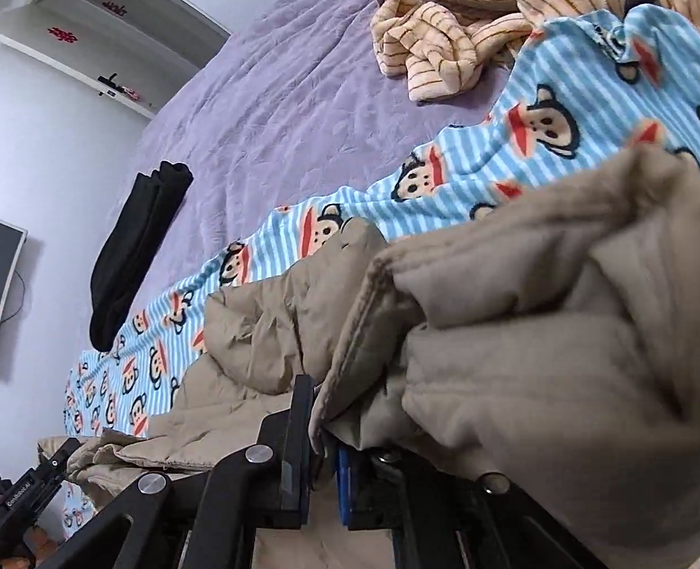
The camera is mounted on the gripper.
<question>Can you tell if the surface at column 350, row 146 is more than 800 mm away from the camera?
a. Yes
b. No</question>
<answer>b. No</answer>
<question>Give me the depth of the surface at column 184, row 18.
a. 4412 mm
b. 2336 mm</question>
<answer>b. 2336 mm</answer>
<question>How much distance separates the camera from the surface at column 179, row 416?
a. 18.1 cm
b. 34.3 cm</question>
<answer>b. 34.3 cm</answer>
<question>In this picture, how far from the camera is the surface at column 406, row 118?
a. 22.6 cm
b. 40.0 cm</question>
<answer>b. 40.0 cm</answer>
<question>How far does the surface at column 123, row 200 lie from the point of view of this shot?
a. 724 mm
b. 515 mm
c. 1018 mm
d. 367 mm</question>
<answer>c. 1018 mm</answer>
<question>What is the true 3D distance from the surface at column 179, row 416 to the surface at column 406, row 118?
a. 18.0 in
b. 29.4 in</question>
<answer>a. 18.0 in</answer>
